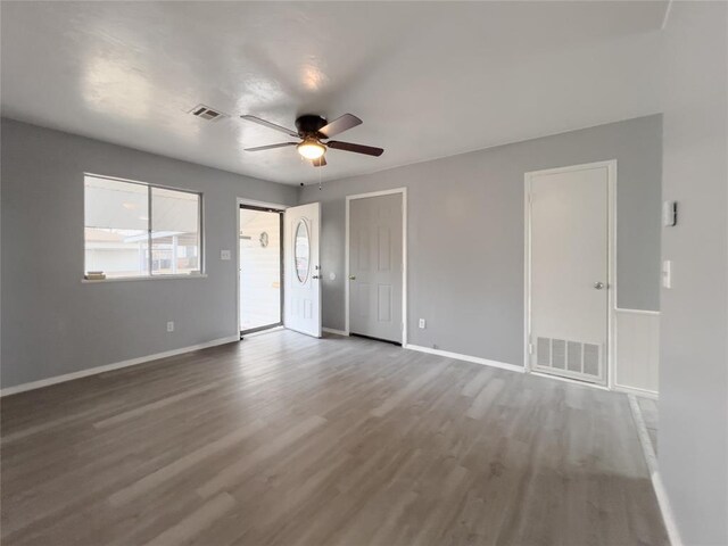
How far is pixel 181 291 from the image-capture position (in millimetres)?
4156

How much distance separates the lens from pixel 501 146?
11.6ft

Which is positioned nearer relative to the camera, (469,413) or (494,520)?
(494,520)

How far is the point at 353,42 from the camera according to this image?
1.86 m

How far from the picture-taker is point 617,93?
96.8 inches

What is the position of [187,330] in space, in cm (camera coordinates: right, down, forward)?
(-242, 79, 421)

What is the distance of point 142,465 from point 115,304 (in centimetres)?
240

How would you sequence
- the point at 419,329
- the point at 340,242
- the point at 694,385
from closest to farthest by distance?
the point at 694,385 → the point at 419,329 → the point at 340,242

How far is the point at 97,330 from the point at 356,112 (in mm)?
3640

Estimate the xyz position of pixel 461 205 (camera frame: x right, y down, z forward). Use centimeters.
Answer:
(122, -85, 386)

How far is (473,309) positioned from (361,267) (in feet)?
6.14

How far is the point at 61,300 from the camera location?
10.5ft

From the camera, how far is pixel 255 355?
13.3 ft

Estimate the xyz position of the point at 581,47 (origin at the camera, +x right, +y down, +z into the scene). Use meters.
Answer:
(1.37, -1.42, 1.93)

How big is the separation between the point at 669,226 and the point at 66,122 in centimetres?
476

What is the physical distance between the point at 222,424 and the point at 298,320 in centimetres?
295

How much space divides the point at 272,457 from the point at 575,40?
3207 millimetres

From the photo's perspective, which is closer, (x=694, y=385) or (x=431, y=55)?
(x=694, y=385)

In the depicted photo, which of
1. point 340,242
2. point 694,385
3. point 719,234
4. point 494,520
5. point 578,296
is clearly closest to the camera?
point 719,234

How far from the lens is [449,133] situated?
3.23 m

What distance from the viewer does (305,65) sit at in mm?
2072

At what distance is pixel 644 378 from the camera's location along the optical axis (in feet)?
9.36
